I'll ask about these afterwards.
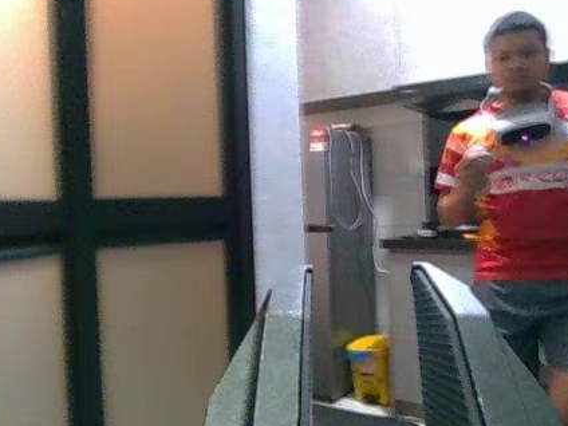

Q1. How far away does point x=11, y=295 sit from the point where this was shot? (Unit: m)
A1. Approximately 0.837 m

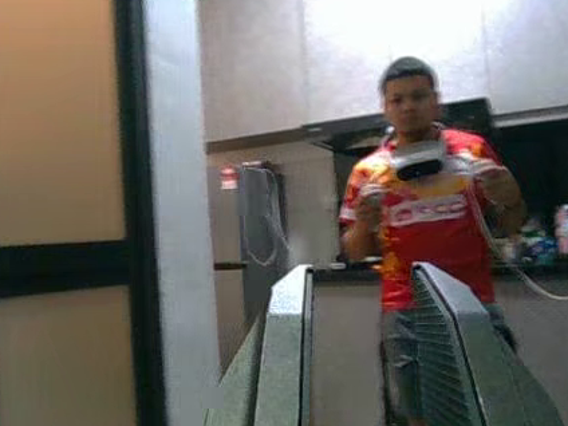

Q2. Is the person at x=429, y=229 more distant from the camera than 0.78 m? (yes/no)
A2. Yes

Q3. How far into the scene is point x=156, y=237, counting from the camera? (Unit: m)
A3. Approximately 1.188 m

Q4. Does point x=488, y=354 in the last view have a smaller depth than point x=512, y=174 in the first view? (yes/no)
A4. Yes

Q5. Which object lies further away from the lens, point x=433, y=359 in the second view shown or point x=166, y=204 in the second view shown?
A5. Point x=166, y=204 in the second view shown

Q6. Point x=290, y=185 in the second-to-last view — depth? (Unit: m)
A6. Approximately 1.294 m

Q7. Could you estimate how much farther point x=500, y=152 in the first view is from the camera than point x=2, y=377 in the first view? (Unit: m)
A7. Approximately 0.605 m

